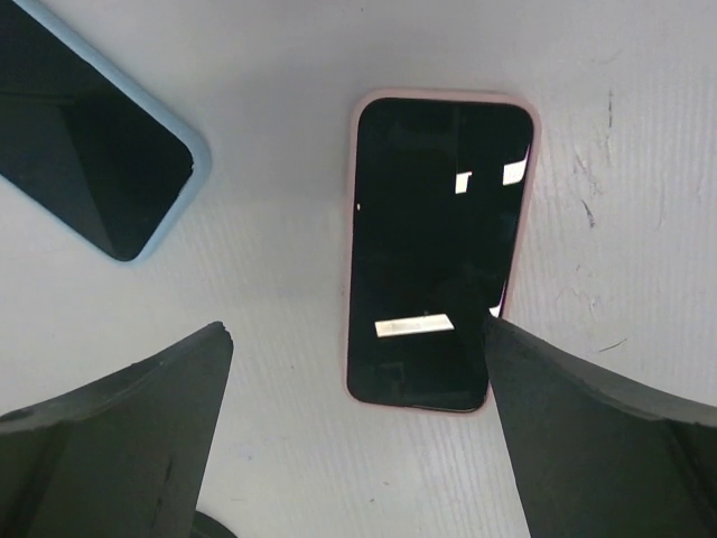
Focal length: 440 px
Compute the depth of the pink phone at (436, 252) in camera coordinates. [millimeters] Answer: About 193 mm from the camera.
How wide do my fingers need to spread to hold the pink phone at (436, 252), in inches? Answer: Looks like 2.8 in.
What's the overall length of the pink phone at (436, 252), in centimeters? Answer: Probably 14.8 cm.
